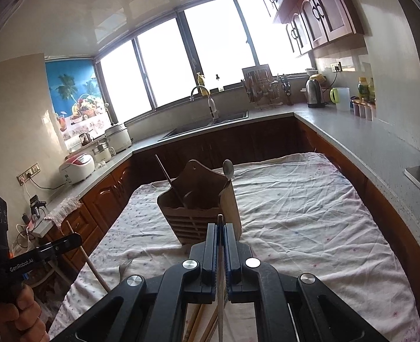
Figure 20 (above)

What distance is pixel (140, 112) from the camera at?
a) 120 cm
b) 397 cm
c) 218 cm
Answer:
c) 218 cm
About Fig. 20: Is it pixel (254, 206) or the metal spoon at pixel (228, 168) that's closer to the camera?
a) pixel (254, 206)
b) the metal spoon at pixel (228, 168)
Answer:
b) the metal spoon at pixel (228, 168)
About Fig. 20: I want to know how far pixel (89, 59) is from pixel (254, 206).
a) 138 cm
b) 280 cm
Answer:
b) 280 cm
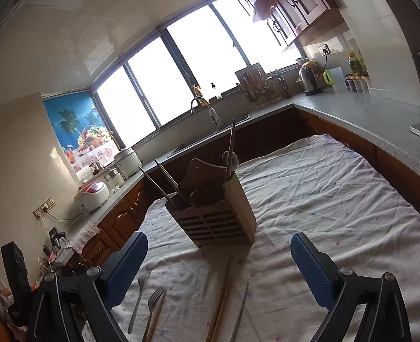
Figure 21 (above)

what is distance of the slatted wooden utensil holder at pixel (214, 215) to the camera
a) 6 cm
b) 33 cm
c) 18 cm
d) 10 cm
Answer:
b) 33 cm
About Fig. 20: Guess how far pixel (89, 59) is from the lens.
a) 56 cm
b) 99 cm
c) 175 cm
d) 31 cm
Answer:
c) 175 cm
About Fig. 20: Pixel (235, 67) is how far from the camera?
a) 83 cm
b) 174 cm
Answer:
b) 174 cm
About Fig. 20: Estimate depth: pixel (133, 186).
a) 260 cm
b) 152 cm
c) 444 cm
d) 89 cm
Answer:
b) 152 cm
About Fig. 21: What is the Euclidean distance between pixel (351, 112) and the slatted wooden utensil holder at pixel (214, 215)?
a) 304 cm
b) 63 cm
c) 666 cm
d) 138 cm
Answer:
b) 63 cm
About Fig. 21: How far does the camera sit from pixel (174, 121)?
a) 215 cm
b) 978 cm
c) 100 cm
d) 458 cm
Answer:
a) 215 cm
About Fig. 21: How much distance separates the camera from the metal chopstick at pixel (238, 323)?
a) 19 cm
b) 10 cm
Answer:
a) 19 cm
